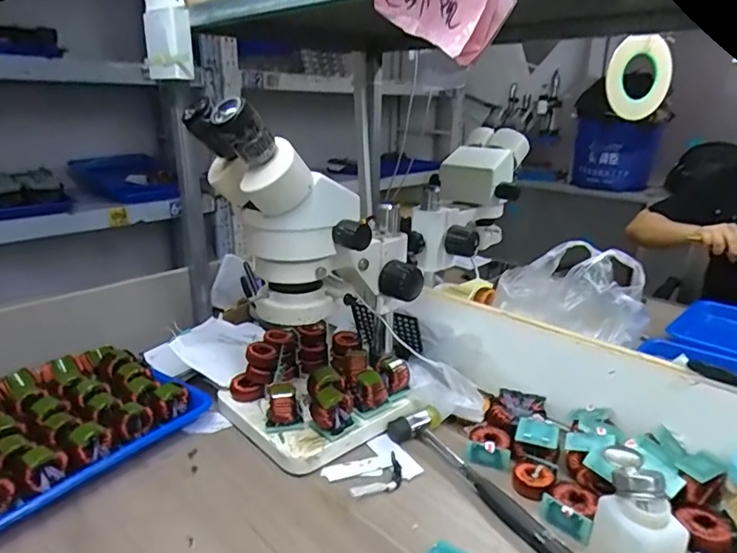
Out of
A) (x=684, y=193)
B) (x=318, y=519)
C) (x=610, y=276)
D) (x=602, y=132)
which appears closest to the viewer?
(x=318, y=519)

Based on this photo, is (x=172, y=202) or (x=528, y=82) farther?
(x=528, y=82)

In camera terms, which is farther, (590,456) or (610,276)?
(610,276)

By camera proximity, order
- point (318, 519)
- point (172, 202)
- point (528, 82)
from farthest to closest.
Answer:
1. point (528, 82)
2. point (172, 202)
3. point (318, 519)

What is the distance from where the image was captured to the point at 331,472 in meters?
0.60

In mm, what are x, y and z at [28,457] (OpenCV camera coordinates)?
(-362, 192, 537)

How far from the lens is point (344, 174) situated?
87.26 inches

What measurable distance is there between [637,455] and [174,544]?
1.477ft

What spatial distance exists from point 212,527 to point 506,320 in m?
0.46

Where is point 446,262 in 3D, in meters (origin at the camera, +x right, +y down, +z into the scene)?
(0.134, -0.025, 0.872)

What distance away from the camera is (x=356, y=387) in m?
0.65

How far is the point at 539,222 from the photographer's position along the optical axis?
230.6 cm

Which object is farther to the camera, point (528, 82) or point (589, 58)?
point (528, 82)

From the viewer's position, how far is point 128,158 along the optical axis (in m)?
1.77

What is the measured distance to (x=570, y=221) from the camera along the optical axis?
7.485 feet

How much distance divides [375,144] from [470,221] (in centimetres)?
35.4

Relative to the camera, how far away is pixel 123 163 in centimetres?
176.3

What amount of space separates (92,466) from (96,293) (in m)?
0.33

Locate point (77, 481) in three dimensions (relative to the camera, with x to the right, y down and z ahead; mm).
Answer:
(-310, 219, 540)

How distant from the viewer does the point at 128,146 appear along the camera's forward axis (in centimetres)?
178.8

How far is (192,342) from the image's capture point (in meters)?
0.75

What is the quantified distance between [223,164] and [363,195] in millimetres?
659

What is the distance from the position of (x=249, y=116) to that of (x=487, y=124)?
643mm
